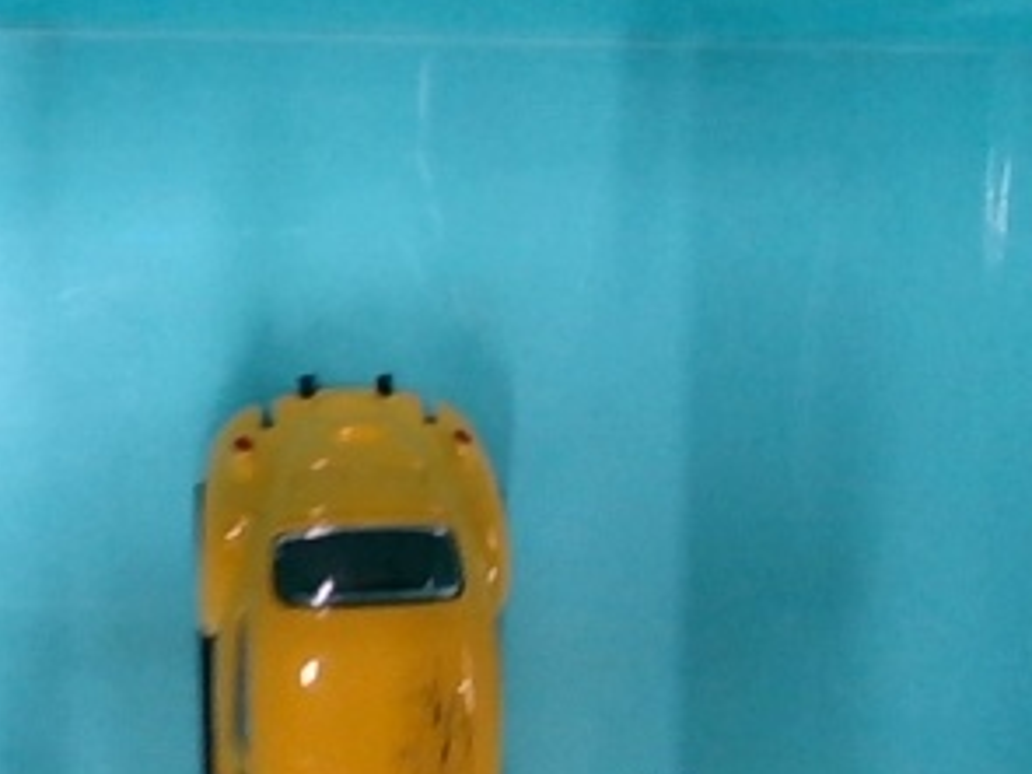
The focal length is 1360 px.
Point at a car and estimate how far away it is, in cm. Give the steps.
Location: (355, 726)
Opposite edges: (204, 730), (502, 730)
Span in pixels = 502 − 204 = 298 px
Real span ≈ 3.8 cm
Distance from the camera = focal length × real span / span in pixels = 1360 × 3.8 / 298 = 17.3 cm
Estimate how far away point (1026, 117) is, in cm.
21.5
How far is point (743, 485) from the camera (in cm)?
21.6
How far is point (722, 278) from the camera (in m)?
0.21
